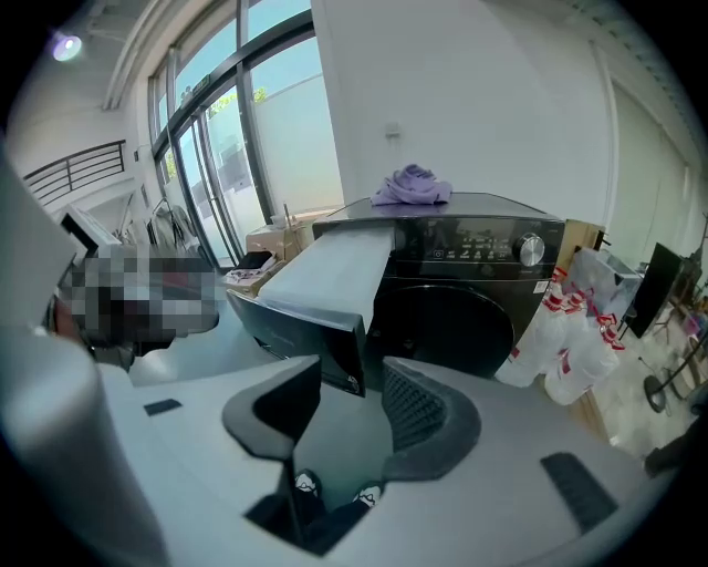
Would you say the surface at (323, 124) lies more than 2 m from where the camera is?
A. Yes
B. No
B
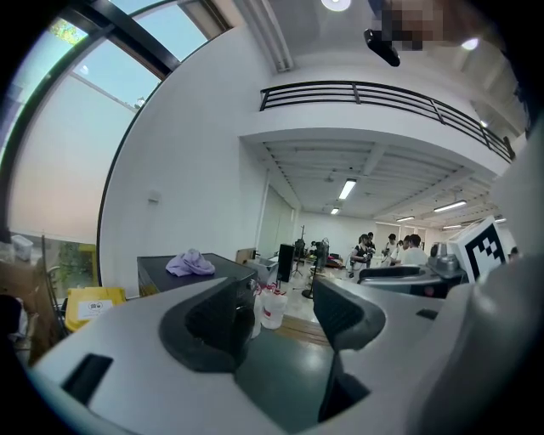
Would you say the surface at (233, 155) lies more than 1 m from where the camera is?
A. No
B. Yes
B
